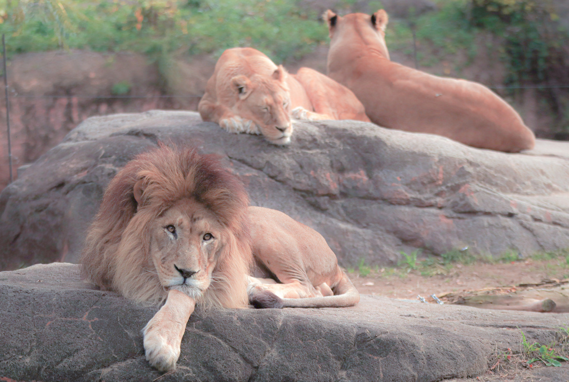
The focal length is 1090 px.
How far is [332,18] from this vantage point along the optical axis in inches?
709

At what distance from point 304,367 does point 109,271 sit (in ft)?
4.59

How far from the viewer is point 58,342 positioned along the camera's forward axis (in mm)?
4855

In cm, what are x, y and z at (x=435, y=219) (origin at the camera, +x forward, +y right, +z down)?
(1241, 172, 32)

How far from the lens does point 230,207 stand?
18.9 ft

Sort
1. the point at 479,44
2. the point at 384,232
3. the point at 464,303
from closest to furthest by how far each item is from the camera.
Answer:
the point at 464,303
the point at 384,232
the point at 479,44

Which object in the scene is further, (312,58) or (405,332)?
(312,58)

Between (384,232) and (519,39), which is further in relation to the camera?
(519,39)

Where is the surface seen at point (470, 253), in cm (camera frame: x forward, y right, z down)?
(1216, 207, 70)

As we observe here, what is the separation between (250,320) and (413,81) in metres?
10.9

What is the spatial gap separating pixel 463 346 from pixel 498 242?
700cm

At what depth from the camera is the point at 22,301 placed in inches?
207

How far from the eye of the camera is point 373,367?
5.11 metres

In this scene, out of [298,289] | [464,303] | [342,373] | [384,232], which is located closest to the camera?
[342,373]

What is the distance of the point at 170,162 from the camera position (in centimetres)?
574

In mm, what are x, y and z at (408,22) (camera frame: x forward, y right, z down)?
(25984, 2960, -4012)

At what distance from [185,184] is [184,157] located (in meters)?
0.24

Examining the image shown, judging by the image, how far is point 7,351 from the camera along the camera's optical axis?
15.7ft

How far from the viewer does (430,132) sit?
51.0 ft

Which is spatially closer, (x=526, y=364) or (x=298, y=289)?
(x=526, y=364)

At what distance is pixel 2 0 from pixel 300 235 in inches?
623

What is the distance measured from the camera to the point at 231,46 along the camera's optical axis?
73.6 feet

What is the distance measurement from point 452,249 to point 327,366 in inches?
288
